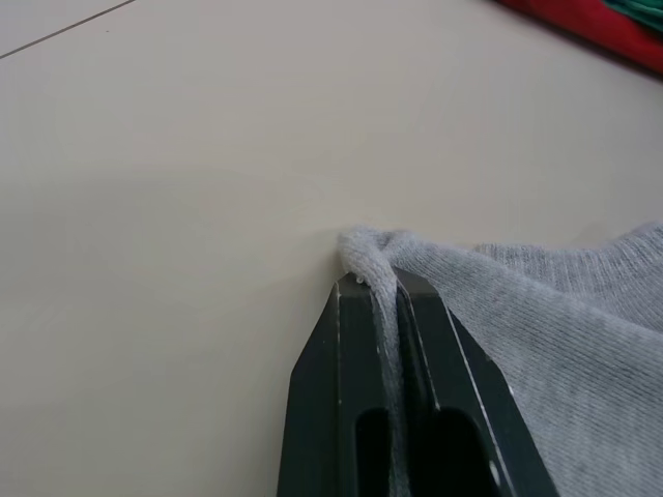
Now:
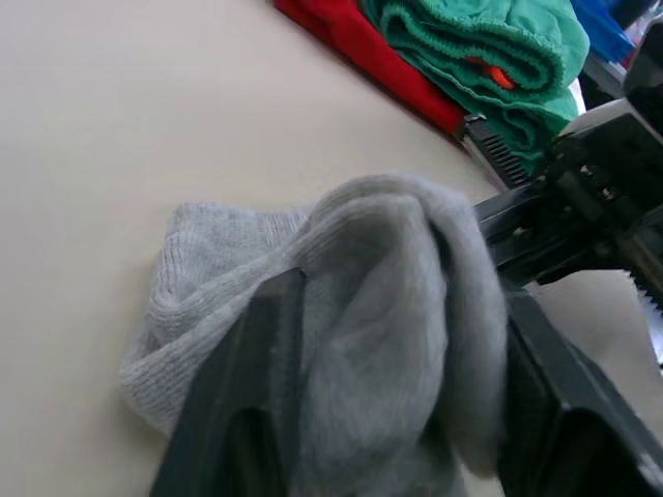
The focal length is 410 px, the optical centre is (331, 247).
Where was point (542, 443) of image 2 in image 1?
on the gripper
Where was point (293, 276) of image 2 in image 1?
moved
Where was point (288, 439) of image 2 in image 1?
on the gripper
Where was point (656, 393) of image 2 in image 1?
out of view
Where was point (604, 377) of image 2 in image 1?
on the gripper
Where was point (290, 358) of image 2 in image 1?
on the gripper
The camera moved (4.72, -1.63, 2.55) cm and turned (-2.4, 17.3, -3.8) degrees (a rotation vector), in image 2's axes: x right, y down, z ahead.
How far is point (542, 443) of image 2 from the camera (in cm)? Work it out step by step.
In image 1: it moves with the camera, so can't triangulate
Depth by eye ≈ 5.9 cm
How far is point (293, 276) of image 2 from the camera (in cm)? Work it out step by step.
In image 1: it moved, so can't triangulate
Depth by eye ≈ 8.7 cm
